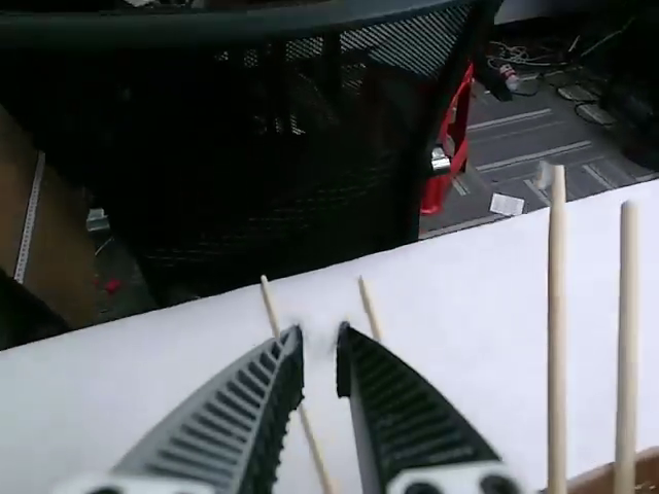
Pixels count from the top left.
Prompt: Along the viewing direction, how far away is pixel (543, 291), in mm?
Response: 395 millimetres.

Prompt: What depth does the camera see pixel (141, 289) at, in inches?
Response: About 54.9 inches from the camera.

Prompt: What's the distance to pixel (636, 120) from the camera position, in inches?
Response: Approximately 71.4 inches.

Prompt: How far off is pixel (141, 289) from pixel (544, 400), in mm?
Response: The distance is about 1280 millimetres.

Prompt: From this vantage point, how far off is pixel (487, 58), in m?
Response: The camera is 2.197 metres from pixel (487, 58).

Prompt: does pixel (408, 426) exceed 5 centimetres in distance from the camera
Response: Yes

